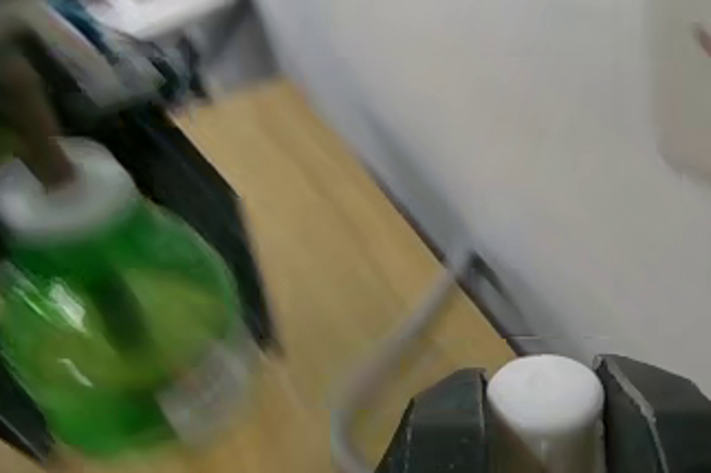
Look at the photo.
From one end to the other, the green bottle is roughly 7.3 cm.
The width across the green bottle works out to 4.9 cm.
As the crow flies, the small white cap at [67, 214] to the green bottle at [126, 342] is 3.0 cm.
